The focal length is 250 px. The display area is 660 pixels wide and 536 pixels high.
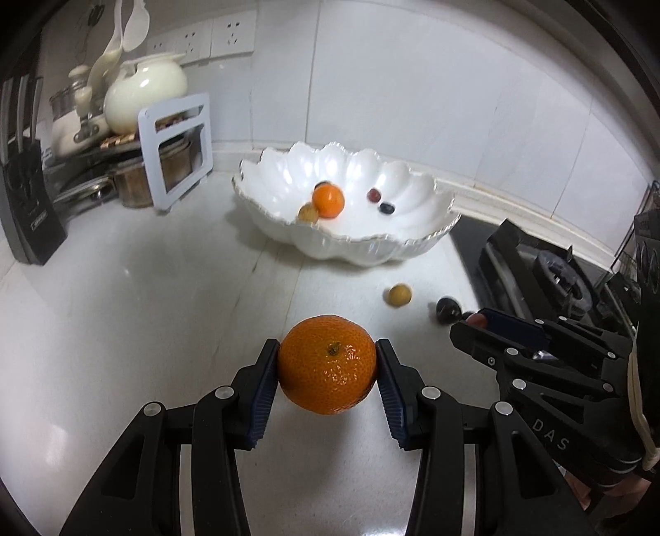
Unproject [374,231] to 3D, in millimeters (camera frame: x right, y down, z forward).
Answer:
(63, -65, 327)

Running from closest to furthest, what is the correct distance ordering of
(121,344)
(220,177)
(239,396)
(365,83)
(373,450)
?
(239,396)
(373,450)
(121,344)
(365,83)
(220,177)

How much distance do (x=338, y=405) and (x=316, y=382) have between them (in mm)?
15

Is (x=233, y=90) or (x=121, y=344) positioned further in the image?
(x=233, y=90)

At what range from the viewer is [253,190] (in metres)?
0.292

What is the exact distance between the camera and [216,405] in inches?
2.67

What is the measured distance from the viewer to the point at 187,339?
7.56 inches

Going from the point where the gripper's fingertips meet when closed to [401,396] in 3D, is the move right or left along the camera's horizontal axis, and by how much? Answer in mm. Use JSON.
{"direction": "right", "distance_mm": 25}

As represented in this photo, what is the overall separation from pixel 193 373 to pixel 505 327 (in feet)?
0.765

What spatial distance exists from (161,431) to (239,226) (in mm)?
295

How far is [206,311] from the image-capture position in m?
0.216

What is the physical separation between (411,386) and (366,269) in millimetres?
206

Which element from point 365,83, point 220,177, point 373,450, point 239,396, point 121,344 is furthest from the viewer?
point 220,177

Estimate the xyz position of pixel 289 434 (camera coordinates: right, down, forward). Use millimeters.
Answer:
(-26, 107, 150)

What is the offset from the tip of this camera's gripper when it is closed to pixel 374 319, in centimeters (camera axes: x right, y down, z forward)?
(4.5, 0.2, 10.1)

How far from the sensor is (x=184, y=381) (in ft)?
0.542

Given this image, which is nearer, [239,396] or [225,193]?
[239,396]

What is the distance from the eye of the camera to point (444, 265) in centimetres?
30.3

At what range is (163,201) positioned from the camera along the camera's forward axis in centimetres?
30.5

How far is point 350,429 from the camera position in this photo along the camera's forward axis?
15.7cm

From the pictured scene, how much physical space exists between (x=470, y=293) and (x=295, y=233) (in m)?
0.214

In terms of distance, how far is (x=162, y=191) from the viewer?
0.296 metres

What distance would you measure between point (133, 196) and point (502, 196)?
2.332 feet

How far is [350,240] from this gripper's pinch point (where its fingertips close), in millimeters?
106

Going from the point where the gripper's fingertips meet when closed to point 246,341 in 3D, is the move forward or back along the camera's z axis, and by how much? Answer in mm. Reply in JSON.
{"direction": "forward", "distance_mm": 70}

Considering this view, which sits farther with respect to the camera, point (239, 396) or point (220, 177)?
point (220, 177)

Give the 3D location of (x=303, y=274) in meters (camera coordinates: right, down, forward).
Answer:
(-0.025, -0.006, 0.265)
